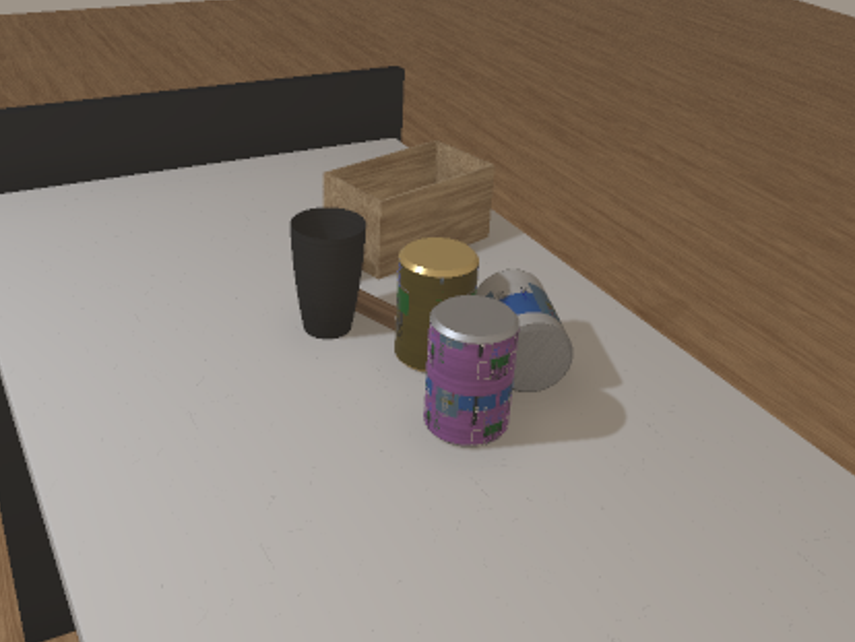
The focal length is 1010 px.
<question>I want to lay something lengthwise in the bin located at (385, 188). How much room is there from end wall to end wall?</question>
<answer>168 mm.</answer>
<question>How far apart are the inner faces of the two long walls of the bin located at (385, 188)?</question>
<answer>92 mm.</answer>
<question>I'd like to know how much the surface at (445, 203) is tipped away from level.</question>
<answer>90°.</answer>
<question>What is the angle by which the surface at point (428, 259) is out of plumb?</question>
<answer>89°.</answer>
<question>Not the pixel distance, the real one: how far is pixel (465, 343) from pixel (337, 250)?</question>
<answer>190 mm.</answer>
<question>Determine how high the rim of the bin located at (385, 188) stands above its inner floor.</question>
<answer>90 mm.</answer>
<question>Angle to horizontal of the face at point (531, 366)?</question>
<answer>90°.</answer>
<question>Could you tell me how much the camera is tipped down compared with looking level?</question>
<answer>31°.</answer>
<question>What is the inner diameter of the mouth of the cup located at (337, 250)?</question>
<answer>70 mm.</answer>
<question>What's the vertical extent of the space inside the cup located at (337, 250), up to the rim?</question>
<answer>112 mm.</answer>
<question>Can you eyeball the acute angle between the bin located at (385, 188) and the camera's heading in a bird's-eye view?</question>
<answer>45°.</answer>
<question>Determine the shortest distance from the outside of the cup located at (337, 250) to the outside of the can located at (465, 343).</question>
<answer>128 mm.</answer>
